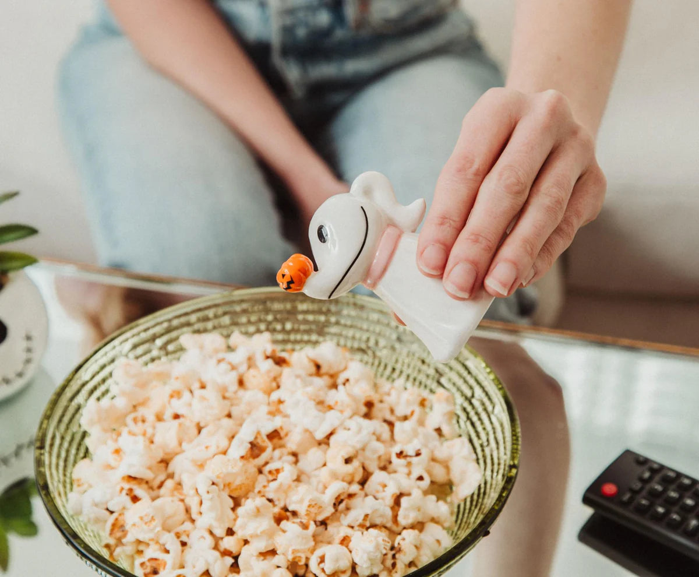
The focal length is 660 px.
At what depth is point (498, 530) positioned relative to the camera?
56 cm

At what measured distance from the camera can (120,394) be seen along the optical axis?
1.88ft

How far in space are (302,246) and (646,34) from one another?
0.75 m

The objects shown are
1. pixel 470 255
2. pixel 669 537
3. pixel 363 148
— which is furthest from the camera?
pixel 363 148

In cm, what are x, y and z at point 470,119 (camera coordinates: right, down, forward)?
(9, -12, 48)

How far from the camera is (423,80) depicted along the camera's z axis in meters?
1.06

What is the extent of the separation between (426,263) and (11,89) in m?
1.36

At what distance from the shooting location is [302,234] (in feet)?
4.02

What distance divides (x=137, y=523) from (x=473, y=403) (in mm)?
290

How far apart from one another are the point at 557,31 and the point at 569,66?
5 cm

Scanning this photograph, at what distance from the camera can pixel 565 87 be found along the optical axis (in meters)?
0.64

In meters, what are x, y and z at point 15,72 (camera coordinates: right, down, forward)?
(-0.73, -0.47, 1.44)

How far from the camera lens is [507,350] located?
0.73 m

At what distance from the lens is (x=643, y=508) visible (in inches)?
21.0

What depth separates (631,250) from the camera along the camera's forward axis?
1187 millimetres

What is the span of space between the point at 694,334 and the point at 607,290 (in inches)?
6.9

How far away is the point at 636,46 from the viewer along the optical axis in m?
1.24

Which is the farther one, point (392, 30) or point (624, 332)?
point (624, 332)

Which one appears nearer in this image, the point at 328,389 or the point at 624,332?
the point at 328,389

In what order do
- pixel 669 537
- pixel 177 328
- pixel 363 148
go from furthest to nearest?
pixel 363 148
pixel 177 328
pixel 669 537

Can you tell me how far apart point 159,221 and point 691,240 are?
2.88ft

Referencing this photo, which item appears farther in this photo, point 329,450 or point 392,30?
point 392,30

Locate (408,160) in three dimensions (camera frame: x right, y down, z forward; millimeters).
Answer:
(85, -186, 967)
